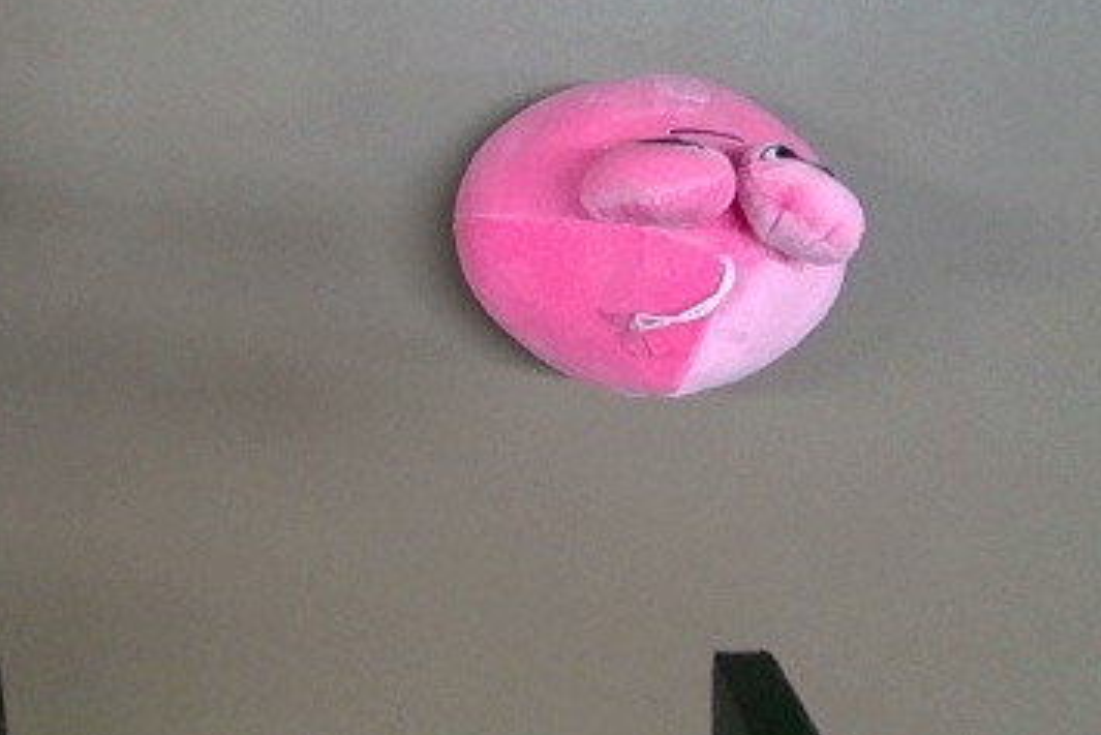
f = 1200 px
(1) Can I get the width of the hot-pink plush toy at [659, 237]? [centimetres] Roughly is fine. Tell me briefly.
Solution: Something like 16cm.
